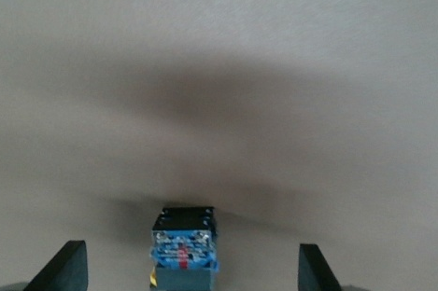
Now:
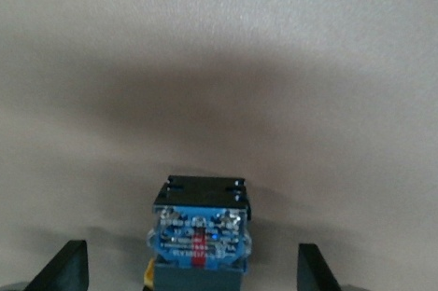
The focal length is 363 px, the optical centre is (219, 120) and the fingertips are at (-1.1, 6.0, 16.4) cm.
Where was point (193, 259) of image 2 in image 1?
[179, 263]
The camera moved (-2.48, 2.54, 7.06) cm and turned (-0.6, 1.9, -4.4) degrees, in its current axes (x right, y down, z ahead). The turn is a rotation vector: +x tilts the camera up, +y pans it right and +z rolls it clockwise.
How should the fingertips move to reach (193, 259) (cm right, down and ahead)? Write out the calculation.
Match in image 1: (179, 263)
Lens distortion: small
With the camera's turn undone = (179, 263) rotated by (0.6, -1.9, 4.4) degrees = (156, 255)
Parallax in x = 156 - 193 = -37 px
Pixels from centre = 156 - 219 = -63 px
Depth = (focal length × move right - pixels from centre × move ahead) / parallax = (363 × (-2.48) - (-63) × 7.06) / (-37) = (-900.24 - (-444.78)) / (-37) = -455.46 / (-37) = 12.3 cm
Right of the camera = (x - centre x) × depth / focal length = (193 - 219) × 12.3 / 363 = -0.9 cm
Down from the camera = (y - centre y) × depth / focal length = (259 - 120) × 12.3 / 363 = 4.7 cm
Offset = (right, down, depth) - fingertips = (-0.9, 4.7, 12.3) - (-1.1, 6.0, 16.4) = (0.2, -1.3, -4.1) cm
Would closing now pinch that exact spot? maybe
